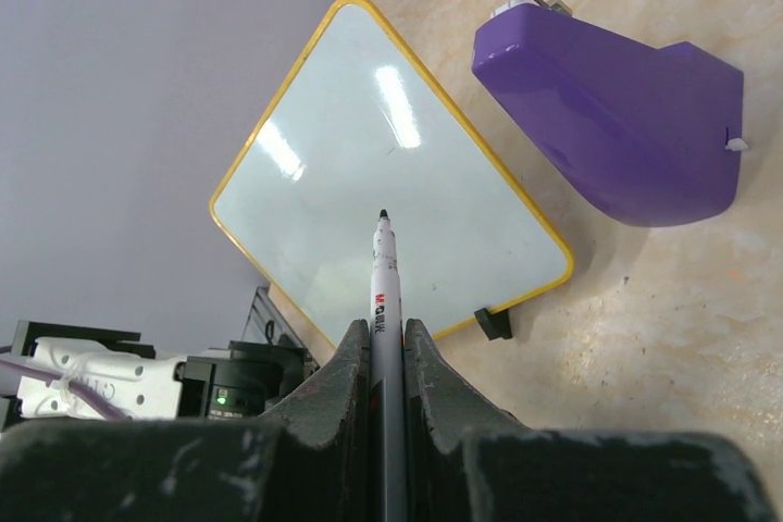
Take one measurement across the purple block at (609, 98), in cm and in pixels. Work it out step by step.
Physical size ≈ 10.6 cm
Edge pixels: (585, 196), (624, 38)
Size in pixels = √((624 − 585)² + (196 − 38)²) = 163 px
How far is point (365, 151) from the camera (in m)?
0.406
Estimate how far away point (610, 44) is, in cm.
25.6
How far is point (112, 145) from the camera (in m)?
0.825
